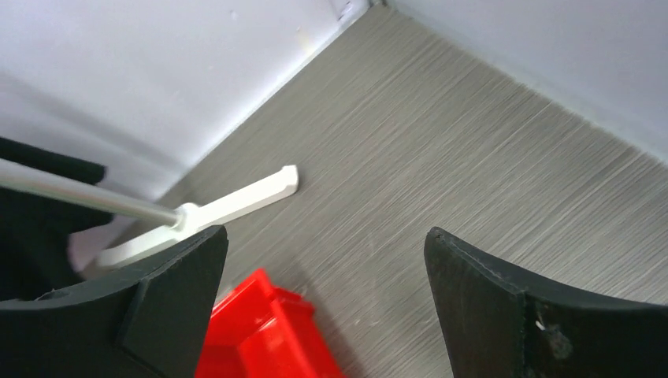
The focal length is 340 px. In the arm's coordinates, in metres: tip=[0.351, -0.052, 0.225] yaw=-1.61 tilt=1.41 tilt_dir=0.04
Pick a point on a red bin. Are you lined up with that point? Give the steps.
Red bin: pixel (263, 340)
Going straight down, the gripper lands at: (433, 313)
Gap right in the picture ~ -0.186 m
Gap up in the picture ~ -0.013 m
Picture right, in the arm's axes = (cos(yaw), sin(yaw)) = (cos(-1.61), sin(-1.61)) = (-0.039, -0.999)
Picture up, in the arm's axes = (-sin(yaw), cos(yaw)) = (0.999, -0.039)
Move = gap right * picture right + gap up * picture up = -0.186 * (-0.039, -0.999) + (-0.013) * (0.999, -0.039) = (-0.006, 0.186) m
Target = tip + move = (0.351, -0.052) + (-0.006, 0.186) = (0.345, 0.134) m
Length of the move = sqrt((-0.006)**2 + 0.186**2) = 0.186 m
Lined up (within 0.02 m)? 0.186 >= 0.02, so no
